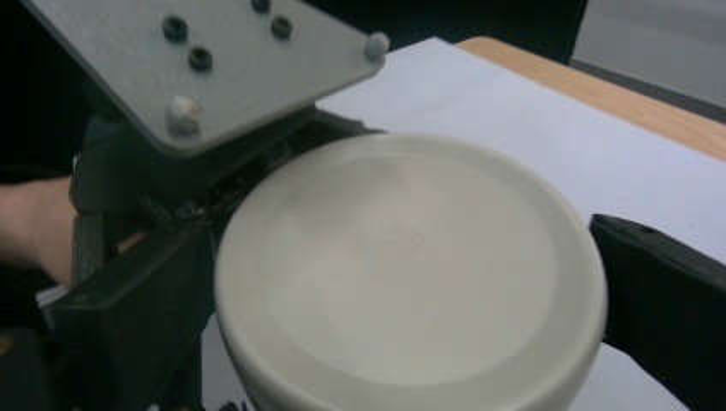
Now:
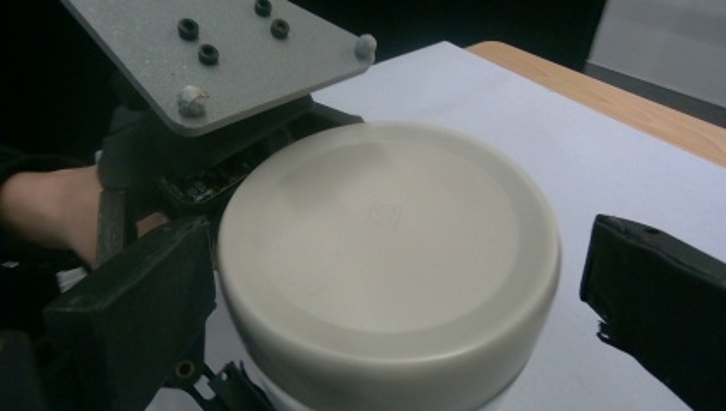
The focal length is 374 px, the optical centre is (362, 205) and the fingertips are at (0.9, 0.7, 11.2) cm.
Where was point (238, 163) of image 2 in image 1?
[232, 178]
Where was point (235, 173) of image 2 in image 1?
[229, 189]
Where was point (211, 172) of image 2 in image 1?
[202, 189]
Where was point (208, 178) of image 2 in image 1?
[198, 197]
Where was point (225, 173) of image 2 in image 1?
[217, 190]
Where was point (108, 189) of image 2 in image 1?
[83, 213]
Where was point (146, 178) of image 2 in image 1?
[128, 199]
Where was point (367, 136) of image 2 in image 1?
[377, 148]
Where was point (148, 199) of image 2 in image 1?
[130, 220]
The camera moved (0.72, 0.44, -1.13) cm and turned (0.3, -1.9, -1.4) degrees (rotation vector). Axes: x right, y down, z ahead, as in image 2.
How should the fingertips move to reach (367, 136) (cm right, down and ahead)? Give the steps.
Same point in image 1: (377, 148)
Lens distortion: small
Corrected for the turn = (377, 148) rotated by (-0.3, 1.9, 1.4) degrees = (391, 150)
Parallax in x = 391 - 367 = 24 px
Pixels from centre = 391 - 362 = 29 px
Depth = (focal length * move right - pixels from centre * move ahead) / parallax = (374 * 0.72 - 29 * (-1.13)) / 24 = (269.28 - (-32.77)) / 24 = 302.05 / 24 = 12.6 cm
Right of the camera = (x - centre x) * depth / focal length = (367 - 362) * 12.6 / 374 = 0.2 cm
Down from the camera = (y - centre y) * depth / focal length = (136 - 205) * 12.6 / 374 = -2.3 cm
From the fingertips = (right, down, depth) - fingertips = (0.2, -2.3, 12.6) - (0.9, 0.7, 11.2) = (-0.7, -3.0, 1.4) cm
Would the fingertips close on that exact spot? no
